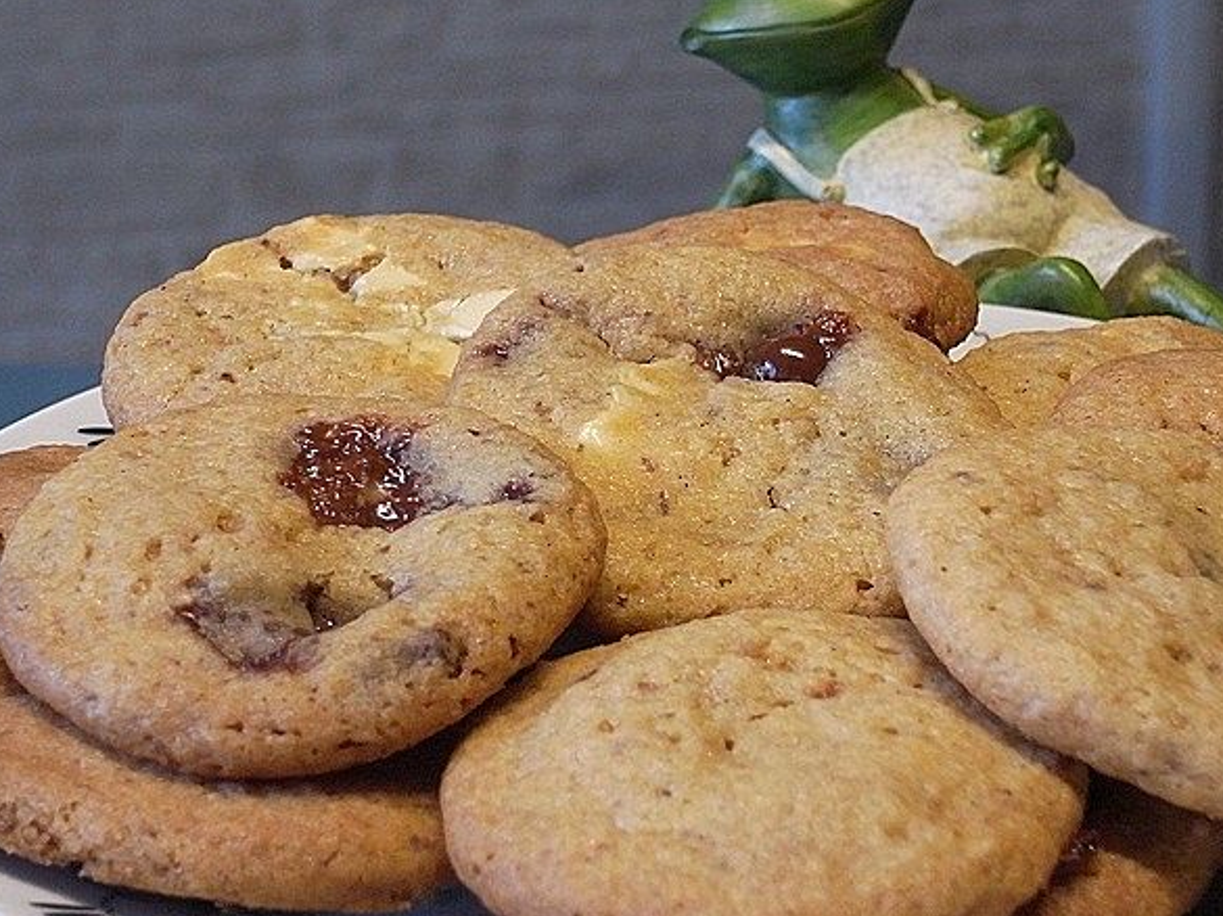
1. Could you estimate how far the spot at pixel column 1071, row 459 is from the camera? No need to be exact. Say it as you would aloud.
Forty-five centimetres.
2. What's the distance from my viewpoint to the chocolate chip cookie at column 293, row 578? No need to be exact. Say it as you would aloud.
Forty-four centimetres.
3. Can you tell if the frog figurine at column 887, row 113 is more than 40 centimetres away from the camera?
Yes.
